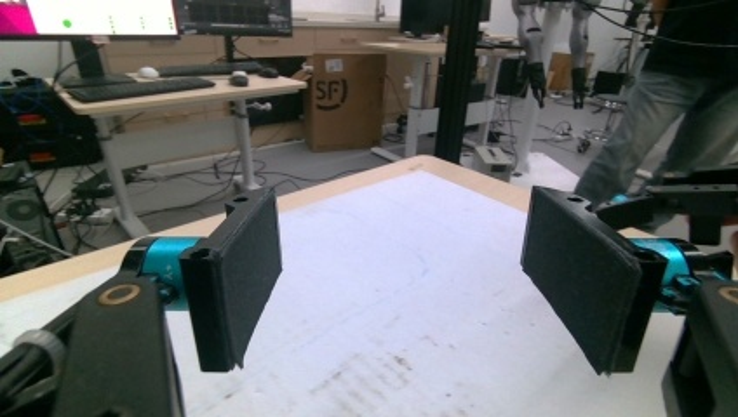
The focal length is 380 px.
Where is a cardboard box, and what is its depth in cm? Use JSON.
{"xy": [345, 94], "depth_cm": 261.1}
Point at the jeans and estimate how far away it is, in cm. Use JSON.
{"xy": [667, 96], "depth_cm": 121.4}
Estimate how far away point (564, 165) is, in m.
2.554
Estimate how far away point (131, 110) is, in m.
1.155
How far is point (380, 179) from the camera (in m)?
0.615
